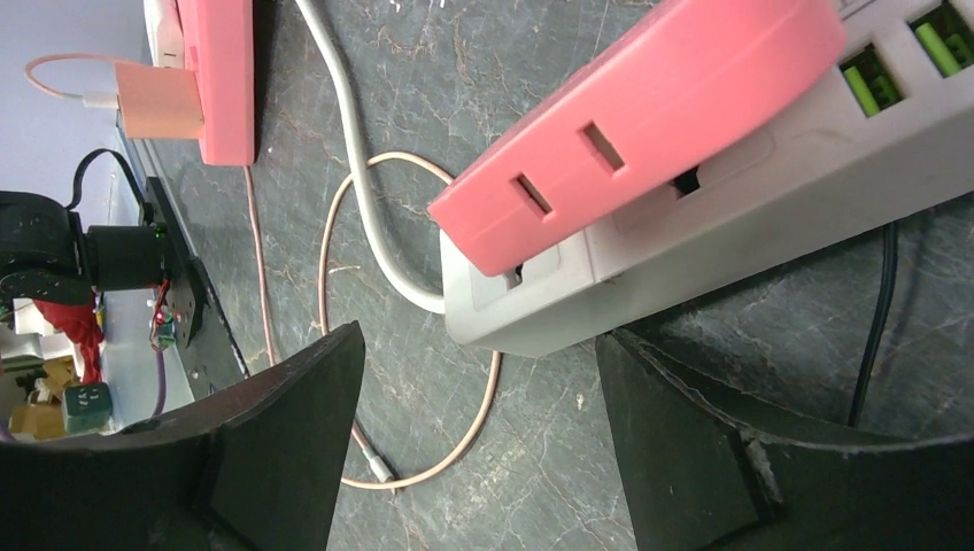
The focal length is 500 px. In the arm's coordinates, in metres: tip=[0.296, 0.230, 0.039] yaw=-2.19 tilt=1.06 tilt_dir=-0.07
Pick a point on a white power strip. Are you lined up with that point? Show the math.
White power strip: at (836, 171)
Going straight down, the gripper lands at: (479, 332)
Error right in the image ≈ 0.089 m
Error up in the image ≈ 0.037 m
Image right, in the arm's axes = (cos(yaw), sin(yaw)) = (cos(-2.19), sin(-2.19)) = (-0.580, -0.814)
Image up, in the arm's axes = (-sin(yaw), cos(yaw)) = (0.814, -0.580)
Move = error right × image right + error up × image up = 0.089 × (-0.580, -0.814) + 0.037 × (0.814, -0.580) = (-0.022, -0.094) m
Target = tip + move = (0.296, 0.230) + (-0.022, -0.094) = (0.274, 0.136) m
Distance to move = √((-0.022)² + (-0.094)²) = 0.097 m
Lined up (within 0.02 m)? 0.097 ≥ 0.02, so no
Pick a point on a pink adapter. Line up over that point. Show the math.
Pink adapter: at (714, 60)
Going straight down, the gripper lands at: (479, 332)
Error right in the image ≈ 0.079 m
Error up in the image ≈ 0.050 m
Image right, in the arm's axes = (cos(yaw), sin(yaw)) = (cos(-2.19), sin(-2.19)) = (-0.580, -0.814)
Image up, in the arm's axes = (-sin(yaw), cos(yaw)) = (0.814, -0.580)
Move = error right × image right + error up × image up = 0.079 × (-0.580, -0.814) + 0.050 × (0.814, -0.580) = (-0.005, -0.093) m
Target = tip + move = (0.296, 0.230) + (-0.005, -0.093) = (0.291, 0.137) m
Distance to move = √((-0.005)² + (-0.093)²) = 0.093 m
Lined up before the move (within 0.02 m)? 0.093 ≥ 0.02, so no
